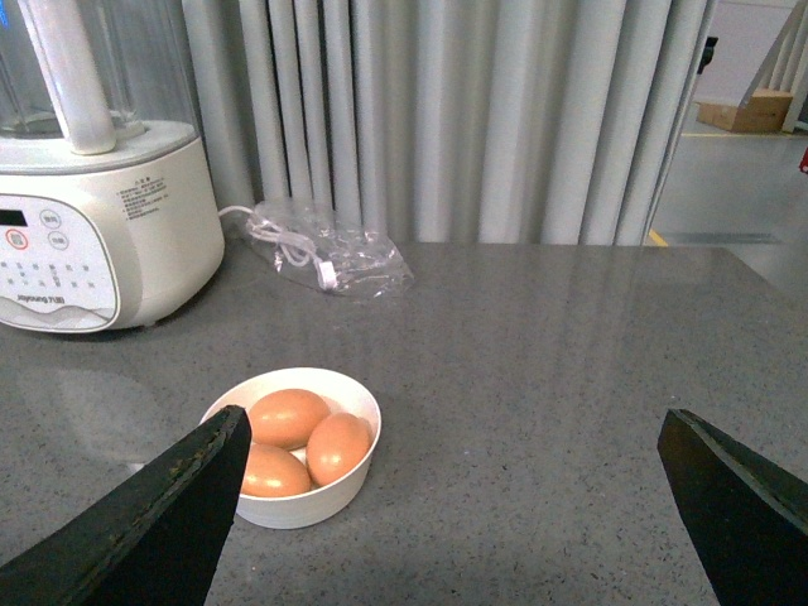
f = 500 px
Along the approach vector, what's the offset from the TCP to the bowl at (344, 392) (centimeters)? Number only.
22.0

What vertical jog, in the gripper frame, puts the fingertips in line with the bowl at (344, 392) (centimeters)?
17.3 down

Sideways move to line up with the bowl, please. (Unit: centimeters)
5.4 to the left

